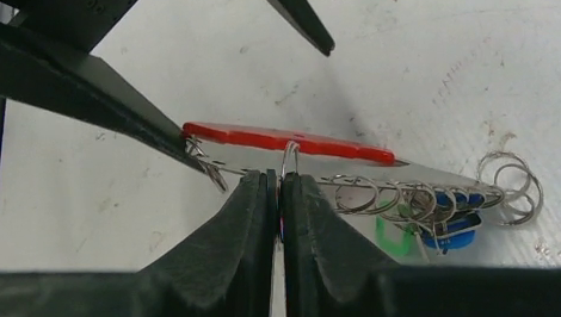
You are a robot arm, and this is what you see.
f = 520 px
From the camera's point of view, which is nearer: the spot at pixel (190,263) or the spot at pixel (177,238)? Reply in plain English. The closer one is the spot at pixel (190,263).
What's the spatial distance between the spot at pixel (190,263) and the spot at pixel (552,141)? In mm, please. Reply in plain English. I get 215 millimeters.
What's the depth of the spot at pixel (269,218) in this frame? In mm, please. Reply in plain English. Roughly 116 millimeters.
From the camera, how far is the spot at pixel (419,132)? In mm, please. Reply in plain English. That's 275 millimeters.
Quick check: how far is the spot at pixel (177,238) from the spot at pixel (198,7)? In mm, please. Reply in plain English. About 194 millimeters apart.
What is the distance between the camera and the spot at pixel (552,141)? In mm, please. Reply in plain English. I'd say 241 millimeters.
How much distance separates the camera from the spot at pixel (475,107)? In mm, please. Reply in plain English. Roughly 266 millimeters from the viewpoint.
